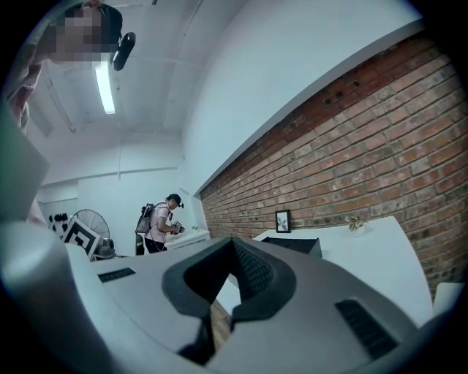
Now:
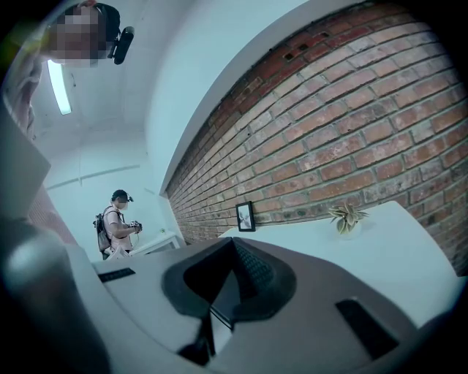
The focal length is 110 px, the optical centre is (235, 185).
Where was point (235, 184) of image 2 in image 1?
[277, 195]
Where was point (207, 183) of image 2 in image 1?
[249, 191]
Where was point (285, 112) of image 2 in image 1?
[322, 147]
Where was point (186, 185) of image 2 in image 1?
[225, 191]
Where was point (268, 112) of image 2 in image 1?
[309, 145]
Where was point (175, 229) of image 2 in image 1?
[205, 227]
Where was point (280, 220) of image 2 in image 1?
[310, 226]
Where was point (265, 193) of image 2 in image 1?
[301, 204]
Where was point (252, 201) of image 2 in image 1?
[290, 210]
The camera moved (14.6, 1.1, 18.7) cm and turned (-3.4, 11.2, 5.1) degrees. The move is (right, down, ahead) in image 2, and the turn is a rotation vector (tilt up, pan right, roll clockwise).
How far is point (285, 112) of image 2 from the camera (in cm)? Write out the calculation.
In image 1: (322, 147)
Lens distortion: too large to triangulate
Depth ≈ 34.7 cm
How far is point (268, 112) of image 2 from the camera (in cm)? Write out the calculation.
In image 1: (309, 145)
Lens distortion: too large to triangulate
Depth ≈ 38.9 cm
